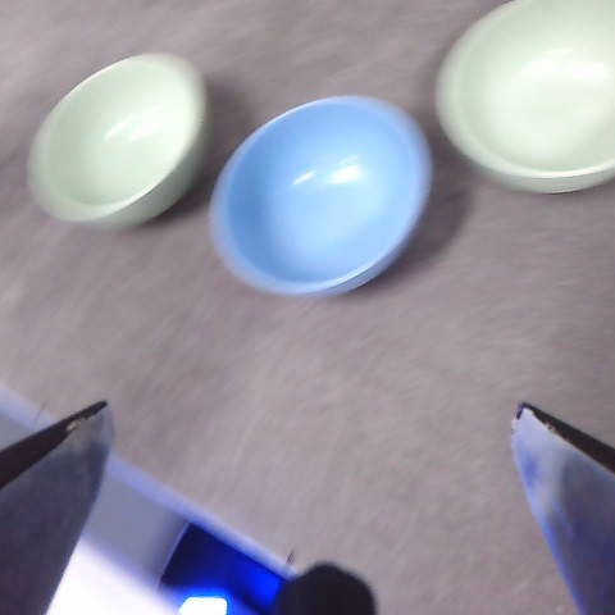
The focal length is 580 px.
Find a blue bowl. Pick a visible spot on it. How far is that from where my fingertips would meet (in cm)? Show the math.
Where the fingertips would meet: at (315, 417), depth ≈ 13.4 cm
Blue bowl: at (319, 201), depth ≈ 41.4 cm
Forward = object depth - fingertip depth = 41.4 - 13.4 = 28.0 cm
Right of the fingertips ≈ 0.2 cm
Down from the fingertips ≈ -10.1 cm
Total distance = √(forward² + right² + down²) = √(28.0² + 0.2² + (-10.1)²) = 29.8 cm
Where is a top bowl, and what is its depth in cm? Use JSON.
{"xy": [117, 154], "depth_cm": 48.0}
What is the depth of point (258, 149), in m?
0.40
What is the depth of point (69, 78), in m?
0.56
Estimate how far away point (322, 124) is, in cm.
39.6
